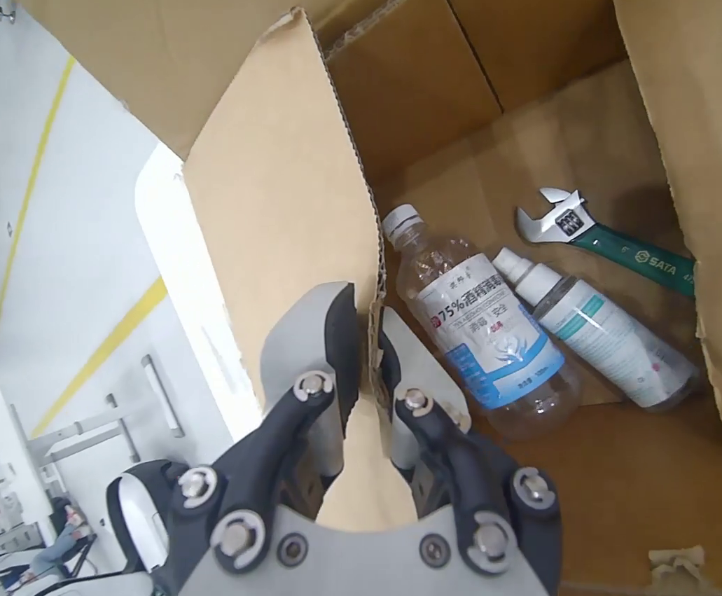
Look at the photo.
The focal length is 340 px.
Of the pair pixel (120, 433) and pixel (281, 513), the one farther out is pixel (120, 433).
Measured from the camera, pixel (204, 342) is 0.5 m away.
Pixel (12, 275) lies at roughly 3.0 m from the camera.
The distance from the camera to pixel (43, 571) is 2.4 m.
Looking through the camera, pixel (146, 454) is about 2.0 m away.
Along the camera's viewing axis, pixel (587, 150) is 0.2 m out.
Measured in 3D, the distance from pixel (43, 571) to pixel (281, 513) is 4.1 m.
